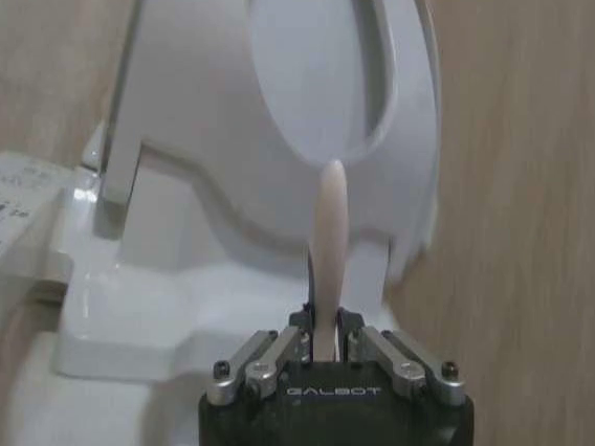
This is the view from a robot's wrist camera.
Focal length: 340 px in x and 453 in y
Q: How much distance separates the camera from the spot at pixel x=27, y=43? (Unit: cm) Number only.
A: 52.7
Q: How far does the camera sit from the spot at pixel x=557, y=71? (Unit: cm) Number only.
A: 59.9
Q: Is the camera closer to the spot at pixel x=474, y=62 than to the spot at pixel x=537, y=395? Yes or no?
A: no
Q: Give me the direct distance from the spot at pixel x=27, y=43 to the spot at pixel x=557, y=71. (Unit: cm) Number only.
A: 89.3
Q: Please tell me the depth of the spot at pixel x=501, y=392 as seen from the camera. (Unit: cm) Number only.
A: 59.2
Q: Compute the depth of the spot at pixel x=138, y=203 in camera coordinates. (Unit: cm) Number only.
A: 31.2
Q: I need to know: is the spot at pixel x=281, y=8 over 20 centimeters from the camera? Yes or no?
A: yes
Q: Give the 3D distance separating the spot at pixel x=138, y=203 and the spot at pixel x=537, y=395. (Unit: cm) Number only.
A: 63.1
